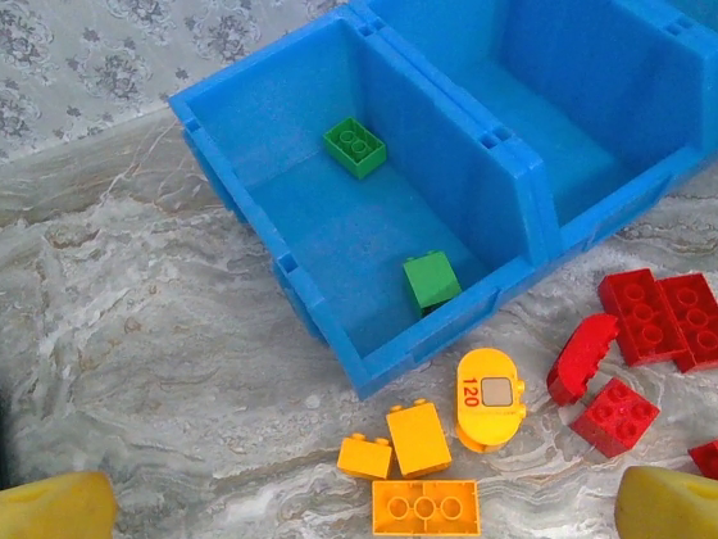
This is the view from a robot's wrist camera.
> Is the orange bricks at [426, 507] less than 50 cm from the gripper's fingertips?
yep
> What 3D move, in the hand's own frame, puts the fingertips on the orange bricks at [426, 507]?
4.1 cm to the right, 17.3 cm down and 15.9 cm forward
